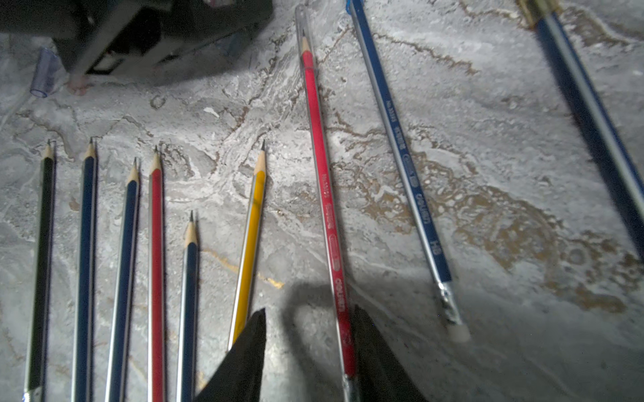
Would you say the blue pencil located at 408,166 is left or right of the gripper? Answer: right
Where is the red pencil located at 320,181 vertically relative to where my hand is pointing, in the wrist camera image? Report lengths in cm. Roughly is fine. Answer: up by 4 centimetres
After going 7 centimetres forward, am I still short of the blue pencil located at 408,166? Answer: no
